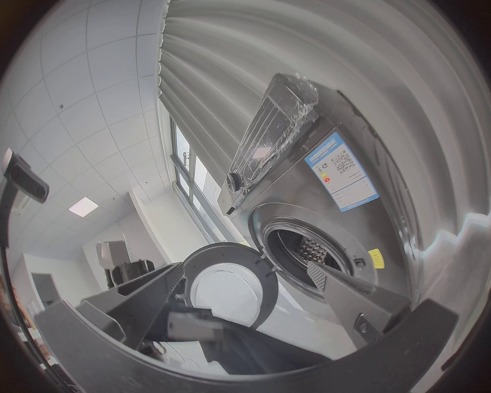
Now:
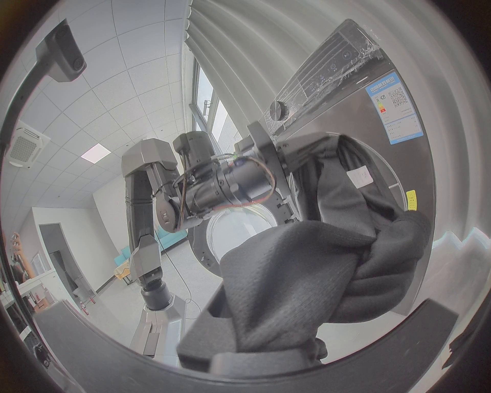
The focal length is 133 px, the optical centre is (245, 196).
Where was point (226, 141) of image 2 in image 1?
[210, 191]
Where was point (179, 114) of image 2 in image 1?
[162, 166]
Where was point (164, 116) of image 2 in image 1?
[147, 169]
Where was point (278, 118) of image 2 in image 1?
[235, 190]
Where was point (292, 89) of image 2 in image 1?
[240, 162]
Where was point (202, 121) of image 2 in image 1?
[185, 171]
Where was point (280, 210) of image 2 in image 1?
[259, 267]
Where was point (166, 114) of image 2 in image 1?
[149, 167]
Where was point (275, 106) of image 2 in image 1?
[229, 179]
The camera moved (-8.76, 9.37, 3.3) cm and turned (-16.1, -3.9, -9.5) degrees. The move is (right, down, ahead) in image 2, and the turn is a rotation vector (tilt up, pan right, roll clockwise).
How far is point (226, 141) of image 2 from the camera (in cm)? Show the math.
Match in image 1: (210, 191)
Lens distortion: small
Corrected for the turn = (210, 191) rotated by (16.1, 3.9, 9.5) degrees = (222, 147)
Disparity in y = 147 - 141 = 6 px, too small to triangulate
Depth by eye ≈ 238.5 cm
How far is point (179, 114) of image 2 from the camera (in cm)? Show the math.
Match in image 1: (162, 166)
Lens distortion: too large to triangulate
Depth by eye ≈ 273.4 cm
